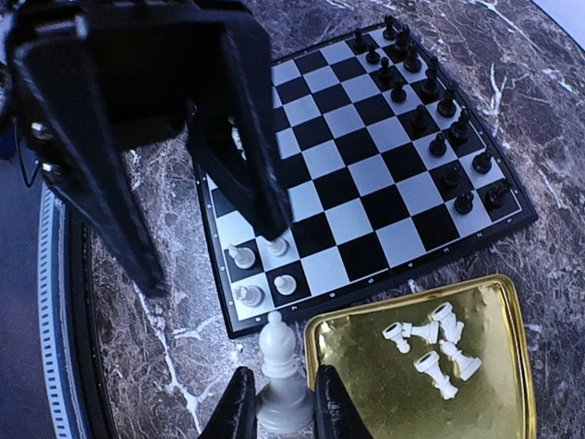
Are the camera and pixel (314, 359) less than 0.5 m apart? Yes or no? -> Yes
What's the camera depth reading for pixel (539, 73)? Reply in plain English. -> The distance between the camera and pixel (539, 73) comes out to 0.268 m.
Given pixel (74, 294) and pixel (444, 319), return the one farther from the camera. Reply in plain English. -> Comparing pixel (444, 319) and pixel (74, 294), the more distant object is pixel (74, 294).
